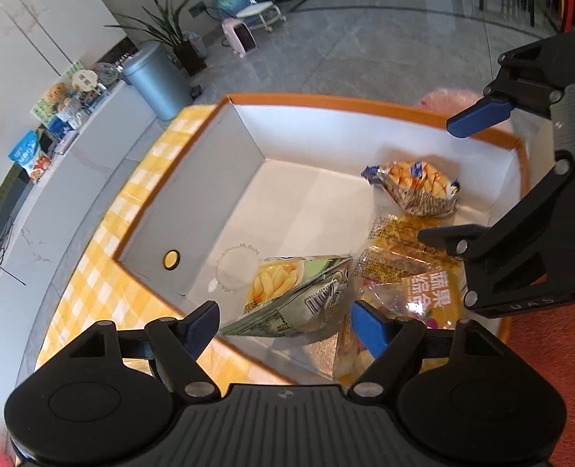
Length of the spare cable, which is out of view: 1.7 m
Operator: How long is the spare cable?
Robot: 1.7 m
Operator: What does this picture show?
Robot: A black robot gripper reaches over an open box with a white inside that holds several snack-like packages.
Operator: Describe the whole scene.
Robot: An open box with a white interior and brown edges holds several shiny, crinkled packages, mostly towards one side. Black gripper parts show at the right and along the bottom of the view. In the background are a grey floor, a potted plant, a blue-grey bin and a tray of small items.
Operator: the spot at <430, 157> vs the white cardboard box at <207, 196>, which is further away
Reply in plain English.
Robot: The white cardboard box at <207, 196> is deeper.
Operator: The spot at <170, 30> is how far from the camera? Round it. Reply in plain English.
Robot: It's 50 inches away.
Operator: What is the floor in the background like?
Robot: The floor is grey and looks smooth.
